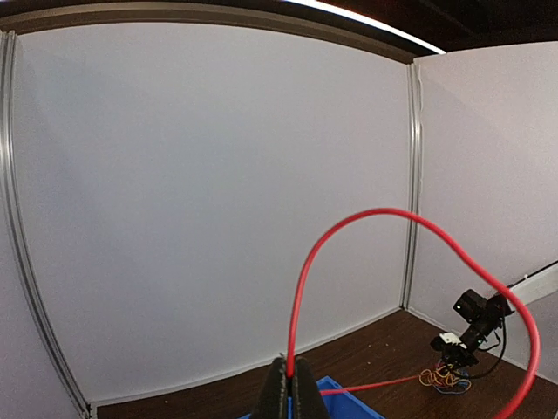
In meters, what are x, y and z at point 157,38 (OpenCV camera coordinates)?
(-0.292, -0.406, 0.536)

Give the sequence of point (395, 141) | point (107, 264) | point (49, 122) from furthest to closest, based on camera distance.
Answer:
point (395, 141), point (107, 264), point (49, 122)

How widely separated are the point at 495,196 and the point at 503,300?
35.7 cm

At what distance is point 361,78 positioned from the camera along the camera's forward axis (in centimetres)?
82.4

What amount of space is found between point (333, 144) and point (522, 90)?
60.5cm

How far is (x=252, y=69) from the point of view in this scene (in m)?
0.662

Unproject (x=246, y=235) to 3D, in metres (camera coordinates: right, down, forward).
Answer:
(-0.102, 0.042, 0.742)

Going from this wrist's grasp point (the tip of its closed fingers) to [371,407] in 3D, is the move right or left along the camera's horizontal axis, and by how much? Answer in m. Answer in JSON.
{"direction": "right", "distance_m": 0.212}

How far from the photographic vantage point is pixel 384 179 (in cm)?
94.3

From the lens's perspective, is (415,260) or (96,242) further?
(415,260)

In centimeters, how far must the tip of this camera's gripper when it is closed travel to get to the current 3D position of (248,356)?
80.3

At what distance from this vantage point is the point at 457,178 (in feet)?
2.824

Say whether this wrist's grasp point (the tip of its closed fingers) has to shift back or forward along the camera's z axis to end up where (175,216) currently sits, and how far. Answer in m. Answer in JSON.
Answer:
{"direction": "forward", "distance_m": 0.554}

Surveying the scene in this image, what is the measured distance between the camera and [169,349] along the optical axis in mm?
687

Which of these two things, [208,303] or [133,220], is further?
[208,303]

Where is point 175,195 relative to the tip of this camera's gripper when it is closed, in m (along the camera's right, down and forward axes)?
(-0.255, -0.107, 0.546)

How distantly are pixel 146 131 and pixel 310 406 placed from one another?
2.131 feet

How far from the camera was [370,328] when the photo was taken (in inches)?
37.79

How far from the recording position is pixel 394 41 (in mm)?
3156

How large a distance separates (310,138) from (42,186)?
26.89 inches

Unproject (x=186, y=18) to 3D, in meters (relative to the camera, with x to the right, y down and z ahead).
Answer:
(-0.952, -1.894, 2.237)

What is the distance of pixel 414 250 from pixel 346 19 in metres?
2.835

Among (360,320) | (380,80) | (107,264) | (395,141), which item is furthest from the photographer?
(360,320)

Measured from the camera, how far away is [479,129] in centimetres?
75.5

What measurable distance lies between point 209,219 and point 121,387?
53.7cm

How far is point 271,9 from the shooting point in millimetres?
2446

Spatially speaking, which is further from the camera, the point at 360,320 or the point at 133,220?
the point at 360,320
